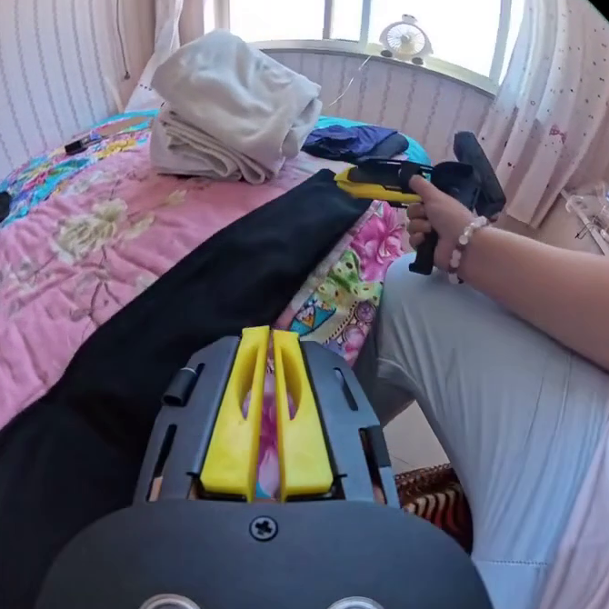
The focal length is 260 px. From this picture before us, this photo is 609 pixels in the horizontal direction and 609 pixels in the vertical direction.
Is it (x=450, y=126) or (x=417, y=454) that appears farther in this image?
(x=450, y=126)

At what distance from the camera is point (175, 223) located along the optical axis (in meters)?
0.367

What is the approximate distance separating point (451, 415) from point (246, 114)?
0.563 meters

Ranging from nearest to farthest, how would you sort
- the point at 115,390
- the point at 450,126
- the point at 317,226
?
the point at 115,390 < the point at 317,226 < the point at 450,126

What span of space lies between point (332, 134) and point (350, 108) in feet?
3.330

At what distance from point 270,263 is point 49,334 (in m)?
0.311

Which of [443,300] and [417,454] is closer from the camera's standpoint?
[443,300]

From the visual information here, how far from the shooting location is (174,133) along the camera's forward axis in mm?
388

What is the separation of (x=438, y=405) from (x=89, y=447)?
1.222 ft

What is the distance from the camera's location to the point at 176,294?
0.854 ft

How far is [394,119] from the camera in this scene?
4.087 ft

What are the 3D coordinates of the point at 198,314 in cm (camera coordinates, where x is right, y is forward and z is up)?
(-10.9, 24.9, -1.0)

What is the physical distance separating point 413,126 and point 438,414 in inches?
62.17

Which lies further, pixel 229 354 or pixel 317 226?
pixel 317 226

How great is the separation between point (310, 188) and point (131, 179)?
17.25 inches

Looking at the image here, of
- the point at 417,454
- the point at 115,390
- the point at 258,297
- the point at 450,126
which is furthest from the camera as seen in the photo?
the point at 450,126

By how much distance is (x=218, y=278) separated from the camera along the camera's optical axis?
281 mm

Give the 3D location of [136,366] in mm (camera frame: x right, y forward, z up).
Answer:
(-157, 203, -57)

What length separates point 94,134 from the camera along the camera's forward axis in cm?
89.4

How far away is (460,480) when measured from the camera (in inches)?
9.03

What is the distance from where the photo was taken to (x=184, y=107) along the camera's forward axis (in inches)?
13.85

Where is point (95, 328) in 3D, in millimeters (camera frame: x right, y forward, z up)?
(-251, 244, -24)

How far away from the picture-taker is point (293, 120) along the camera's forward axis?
15.56 inches
